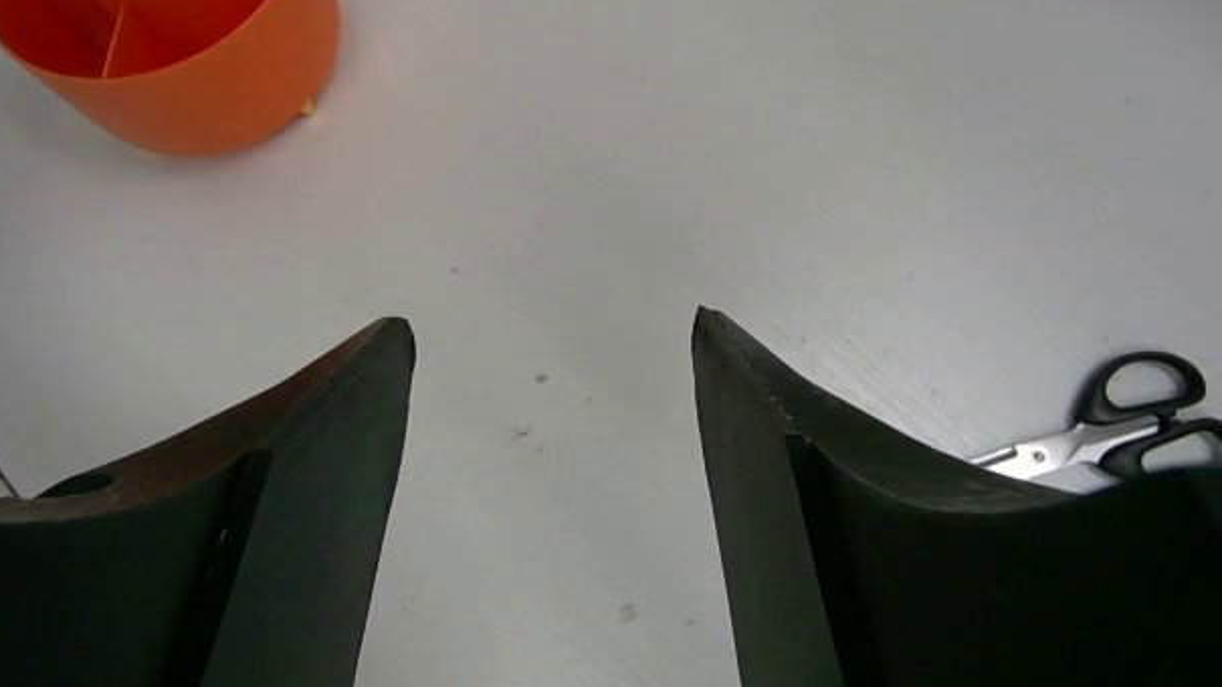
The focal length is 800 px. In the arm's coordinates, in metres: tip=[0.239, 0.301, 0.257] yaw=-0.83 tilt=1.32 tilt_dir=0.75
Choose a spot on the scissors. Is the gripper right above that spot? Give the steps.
Scissors: pixel (1111, 435)
Where the gripper would land: (583, 493)
Error right in the picture ≈ 0.240 m
Error up in the picture ≈ 0.021 m
Picture right, in the arm's axes = (cos(yaw), sin(yaw)) = (cos(-0.83), sin(-0.83)) = (0.675, -0.738)
Picture up, in the arm's axes = (-sin(yaw), cos(yaw)) = (0.738, 0.675)
Move = error right × picture right + error up × picture up = 0.240 × (0.675, -0.738) + 0.021 × (0.738, 0.675) = (0.177, -0.163) m
Goal = tip + move = (0.239, 0.301) + (0.177, -0.163) = (0.416, 0.138) m
Length of the move = √(0.177² + (-0.163)²) = 0.241 m
Lined up (within 0.02 m)? 0.241 ≥ 0.02, so no
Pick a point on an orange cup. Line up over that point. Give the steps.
Orange cup: pixel (192, 45)
Where the gripper would land: (583, 493)
Error right in the picture ≈ -0.181 m
Error up in the picture ≈ 0.193 m
Picture right, in the arm's axes = (cos(yaw), sin(yaw)) = (cos(-0.83), sin(-0.83)) = (0.675, -0.738)
Picture up, in the arm's axes = (-sin(yaw), cos(yaw)) = (0.738, 0.675)
Move = error right × picture right + error up × picture up = -0.181 × (0.675, -0.738) + 0.193 × (0.738, 0.675) = (0.020, 0.264) m
Goal = tip + move = (0.239, 0.301) + (0.020, 0.264) = (0.259, 0.565) m
Length of the move = √(0.020² + 0.264²) = 0.265 m
Lined up before the move (within 0.02 m)? 0.265 ≥ 0.02, so no
